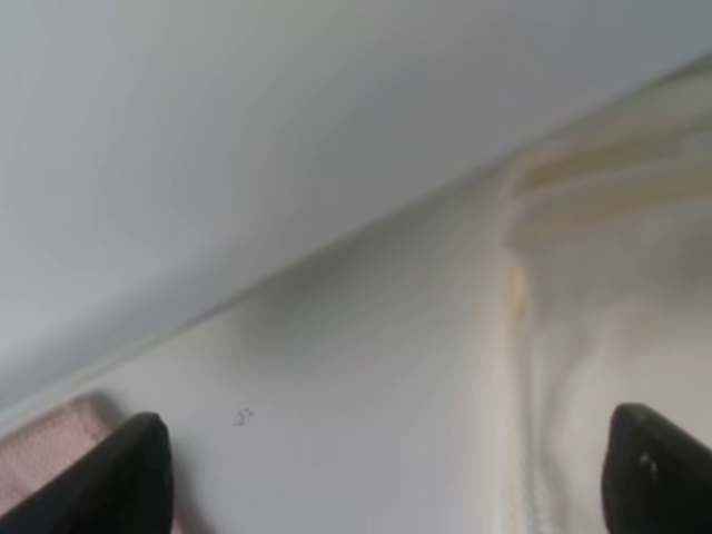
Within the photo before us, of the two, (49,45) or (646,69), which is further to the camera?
(646,69)

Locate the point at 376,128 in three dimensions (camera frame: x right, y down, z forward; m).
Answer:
(0.004, -0.027, 0.133)

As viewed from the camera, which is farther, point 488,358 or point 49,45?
point 488,358

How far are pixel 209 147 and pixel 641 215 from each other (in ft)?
0.323

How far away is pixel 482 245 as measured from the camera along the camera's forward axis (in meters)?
0.148

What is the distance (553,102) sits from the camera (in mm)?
141

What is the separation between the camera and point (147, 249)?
13.1 centimetres

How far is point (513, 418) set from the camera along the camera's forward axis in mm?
167

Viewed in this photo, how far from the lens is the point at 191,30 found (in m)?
0.119

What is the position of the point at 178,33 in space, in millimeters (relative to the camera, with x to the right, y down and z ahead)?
(-31, -40, 119)

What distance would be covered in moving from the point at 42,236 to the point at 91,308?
1.6 cm

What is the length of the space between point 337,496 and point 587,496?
7.0cm

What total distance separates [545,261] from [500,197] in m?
0.021

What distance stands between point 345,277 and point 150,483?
60 mm

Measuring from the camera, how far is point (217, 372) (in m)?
0.143

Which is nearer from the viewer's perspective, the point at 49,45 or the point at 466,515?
the point at 49,45

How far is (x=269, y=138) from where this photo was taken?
0.423ft

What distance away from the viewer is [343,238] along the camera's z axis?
14.0 centimetres

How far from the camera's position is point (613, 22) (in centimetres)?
13.8

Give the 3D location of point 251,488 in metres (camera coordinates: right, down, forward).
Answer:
(-0.023, 0.051, 0.155)

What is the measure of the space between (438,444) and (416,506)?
0.018 meters
